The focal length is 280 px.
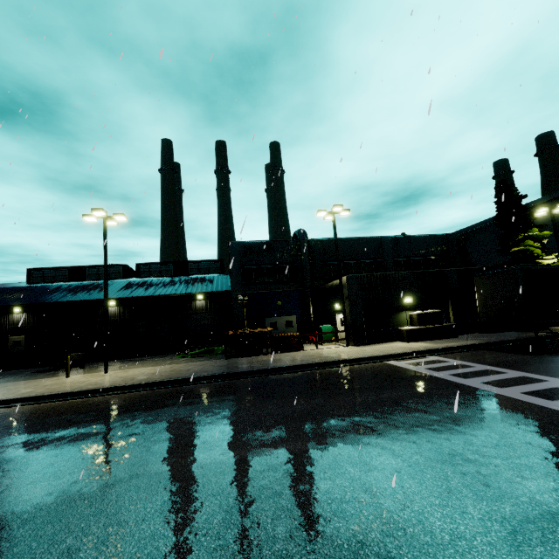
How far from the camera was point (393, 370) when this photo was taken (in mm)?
12352

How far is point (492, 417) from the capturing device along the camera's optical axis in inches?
262

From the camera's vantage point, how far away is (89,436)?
25.1ft

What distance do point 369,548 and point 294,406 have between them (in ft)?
17.8

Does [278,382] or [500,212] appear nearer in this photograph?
[278,382]

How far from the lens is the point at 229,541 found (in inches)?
142

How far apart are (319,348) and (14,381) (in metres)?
19.8

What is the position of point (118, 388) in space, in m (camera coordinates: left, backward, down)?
(7.31, -12.67, 4.93)

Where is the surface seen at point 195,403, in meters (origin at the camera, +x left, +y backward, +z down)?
(3.01, -9.97, 4.41)

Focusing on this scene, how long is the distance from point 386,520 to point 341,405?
4.69 metres

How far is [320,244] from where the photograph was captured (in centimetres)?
2869

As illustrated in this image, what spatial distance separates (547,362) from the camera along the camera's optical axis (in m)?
11.4

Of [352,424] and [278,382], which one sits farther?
[278,382]

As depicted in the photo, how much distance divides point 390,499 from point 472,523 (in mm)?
1012

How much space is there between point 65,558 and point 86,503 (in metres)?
1.23

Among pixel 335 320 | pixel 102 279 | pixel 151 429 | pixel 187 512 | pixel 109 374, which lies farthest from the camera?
pixel 102 279

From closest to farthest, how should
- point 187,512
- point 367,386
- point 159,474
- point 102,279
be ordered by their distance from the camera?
point 187,512 < point 159,474 < point 367,386 < point 102,279

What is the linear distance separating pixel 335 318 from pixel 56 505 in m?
20.0

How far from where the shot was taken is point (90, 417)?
928cm

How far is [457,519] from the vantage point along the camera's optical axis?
3.66 meters

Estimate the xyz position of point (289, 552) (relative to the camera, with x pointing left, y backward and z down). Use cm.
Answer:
(-12, -337, 329)

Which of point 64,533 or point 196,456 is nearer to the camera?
point 64,533

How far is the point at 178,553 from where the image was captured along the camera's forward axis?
3.49 meters
